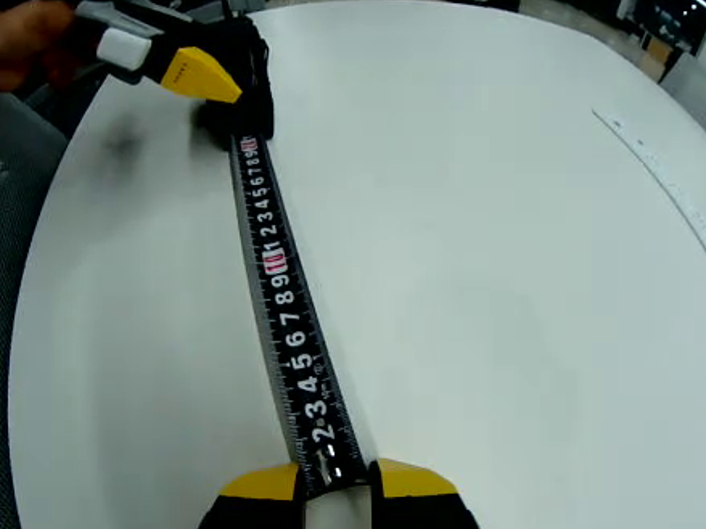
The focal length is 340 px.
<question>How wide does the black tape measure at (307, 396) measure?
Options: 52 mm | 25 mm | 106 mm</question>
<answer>25 mm</answer>
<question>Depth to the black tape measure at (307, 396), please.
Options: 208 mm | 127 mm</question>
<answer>127 mm</answer>
